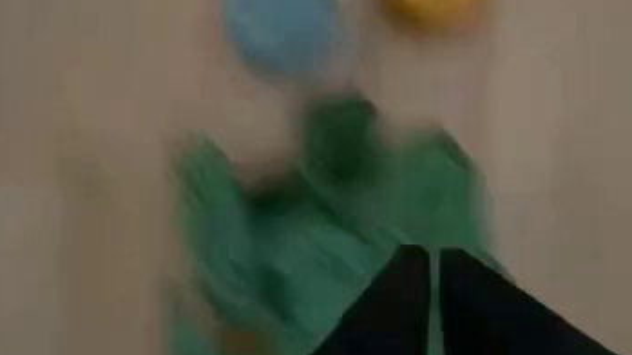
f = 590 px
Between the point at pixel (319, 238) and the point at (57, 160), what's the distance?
15.0 cm

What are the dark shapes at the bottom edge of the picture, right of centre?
The gripper's fingers

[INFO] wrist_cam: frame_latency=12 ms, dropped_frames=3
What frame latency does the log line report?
12 ms

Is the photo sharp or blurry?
Very blurry

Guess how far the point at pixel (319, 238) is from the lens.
34.0 cm

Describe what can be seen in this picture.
A blurry view shows a crumpled green item, possibly cloth, on a light brown surface, with a blue object and a yellow-orange object above it and dark gripper fingers at the bottom.

